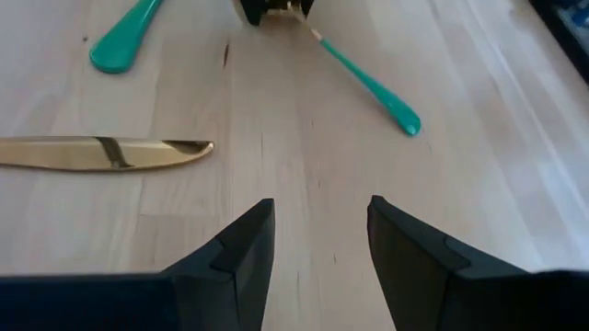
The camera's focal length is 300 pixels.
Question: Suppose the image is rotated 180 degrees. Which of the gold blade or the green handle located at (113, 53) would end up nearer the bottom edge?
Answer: The green handle

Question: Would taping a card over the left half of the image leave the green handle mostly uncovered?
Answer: No

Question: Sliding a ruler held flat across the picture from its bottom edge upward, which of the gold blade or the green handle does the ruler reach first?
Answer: The gold blade

